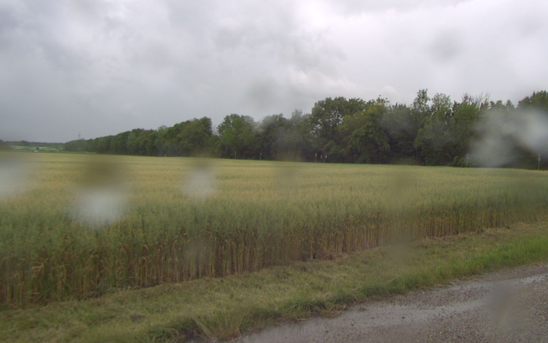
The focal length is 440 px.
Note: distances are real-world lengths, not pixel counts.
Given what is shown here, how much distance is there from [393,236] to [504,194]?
480 cm

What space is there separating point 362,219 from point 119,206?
4673 millimetres

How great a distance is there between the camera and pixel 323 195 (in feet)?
32.3

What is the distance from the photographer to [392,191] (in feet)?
39.6

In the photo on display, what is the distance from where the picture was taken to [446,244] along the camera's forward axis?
9.00 metres

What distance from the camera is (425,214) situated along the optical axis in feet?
34.2

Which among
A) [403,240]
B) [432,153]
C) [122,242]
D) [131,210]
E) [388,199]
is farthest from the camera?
[432,153]

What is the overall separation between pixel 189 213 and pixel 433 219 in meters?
6.47

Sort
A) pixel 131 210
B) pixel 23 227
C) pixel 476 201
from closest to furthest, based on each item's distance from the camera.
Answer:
pixel 23 227 < pixel 131 210 < pixel 476 201

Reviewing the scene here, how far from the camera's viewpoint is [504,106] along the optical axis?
69602 mm

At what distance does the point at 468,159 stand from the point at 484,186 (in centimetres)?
6200

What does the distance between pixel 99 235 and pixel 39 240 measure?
75 cm

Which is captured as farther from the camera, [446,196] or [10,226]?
[446,196]

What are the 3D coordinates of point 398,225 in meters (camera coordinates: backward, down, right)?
(-9.80, 1.18, 2.81)

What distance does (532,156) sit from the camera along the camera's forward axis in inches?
2457

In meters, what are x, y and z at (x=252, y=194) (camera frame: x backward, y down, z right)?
(-9.97, 0.49, -0.45)

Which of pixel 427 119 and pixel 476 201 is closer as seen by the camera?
pixel 476 201

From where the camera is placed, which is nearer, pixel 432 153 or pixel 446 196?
pixel 446 196

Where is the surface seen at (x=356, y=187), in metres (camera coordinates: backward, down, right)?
(-11.91, 0.43, 2.26)

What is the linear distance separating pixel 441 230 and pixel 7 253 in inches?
352

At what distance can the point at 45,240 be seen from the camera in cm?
582

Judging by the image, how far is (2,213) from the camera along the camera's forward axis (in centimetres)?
622

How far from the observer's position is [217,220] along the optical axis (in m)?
7.06
